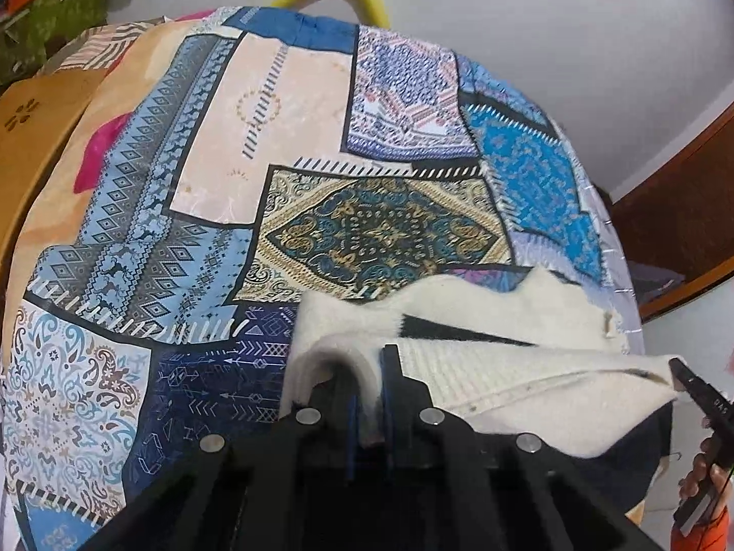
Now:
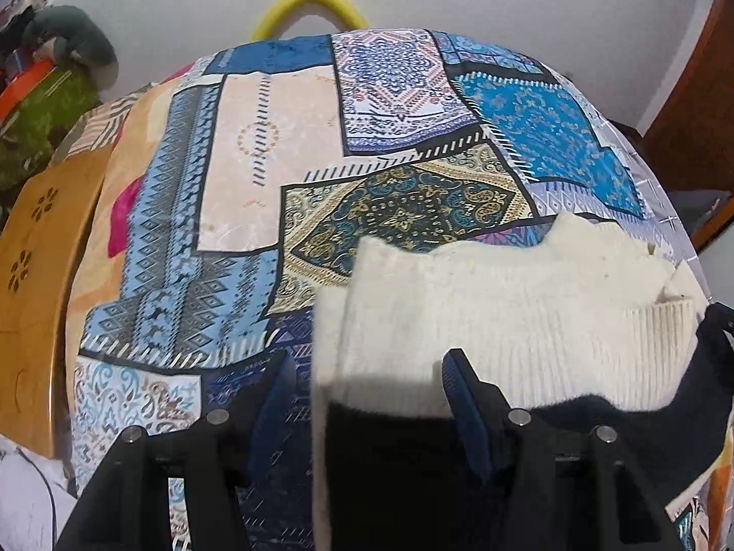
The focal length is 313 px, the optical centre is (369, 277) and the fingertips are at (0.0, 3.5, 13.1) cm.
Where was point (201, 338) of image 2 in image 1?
[157, 307]
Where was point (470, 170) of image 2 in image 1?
[461, 201]
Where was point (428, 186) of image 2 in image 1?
[417, 207]
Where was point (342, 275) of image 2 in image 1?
[319, 276]
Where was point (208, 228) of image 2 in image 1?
[185, 188]
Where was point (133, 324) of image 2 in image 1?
[88, 276]
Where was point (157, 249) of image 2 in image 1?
[128, 197]
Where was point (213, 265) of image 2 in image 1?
[182, 229]
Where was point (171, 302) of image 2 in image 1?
[132, 261]
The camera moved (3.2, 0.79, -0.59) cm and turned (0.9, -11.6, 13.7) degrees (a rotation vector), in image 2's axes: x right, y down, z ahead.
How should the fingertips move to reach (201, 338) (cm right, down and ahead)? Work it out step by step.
Match in image 1: (157, 307)
Lens distortion: too large to triangulate
Depth: about 22.7 cm
Right of the camera: about -13.9 cm
Down from the camera: about 5.0 cm
From the fingertips = (right, down, depth) - fingertips = (-13.9, 5.0, 22.7) - (0.0, 3.5, 13.1) = (-13.9, 1.5, 9.6) cm
Between the fingers? no
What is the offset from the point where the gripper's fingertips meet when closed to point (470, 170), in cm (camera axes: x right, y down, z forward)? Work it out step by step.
Match in image 1: (461, 201)
Lens distortion: too large to triangulate
Depth: about 30.1 cm
Right of the camera: about 10.6 cm
Down from the camera: about -11.2 cm
From the fingertips = (right, down, depth) - fingertips = (10.6, -11.2, 30.1) - (0.0, 3.5, 13.1) = (10.6, -14.7, 17.0) cm
Between the fingers? no
